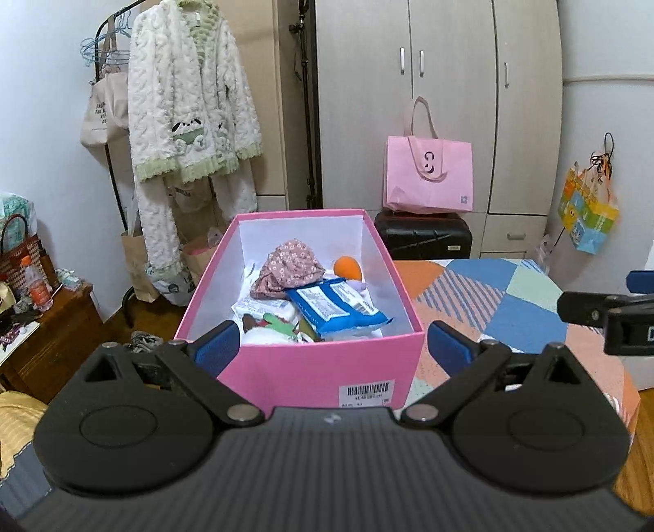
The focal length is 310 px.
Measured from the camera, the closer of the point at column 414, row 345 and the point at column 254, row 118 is the point at column 414, row 345.
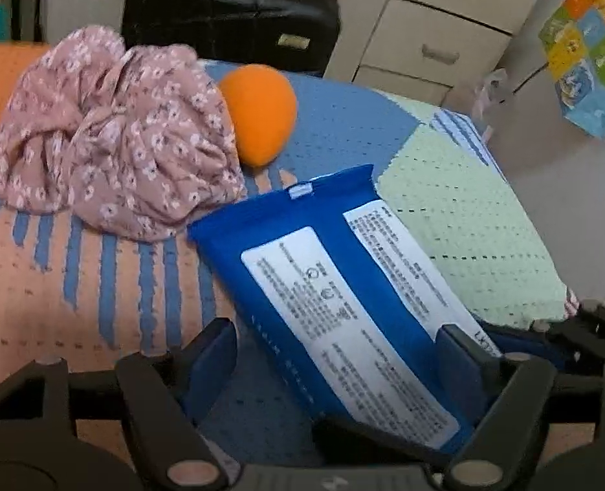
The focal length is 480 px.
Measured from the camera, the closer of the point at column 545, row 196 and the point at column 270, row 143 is the point at column 270, row 143.
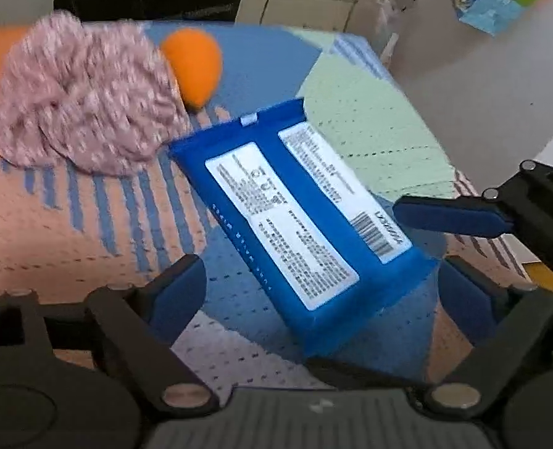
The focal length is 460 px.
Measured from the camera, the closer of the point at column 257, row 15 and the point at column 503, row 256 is the point at column 503, row 256.
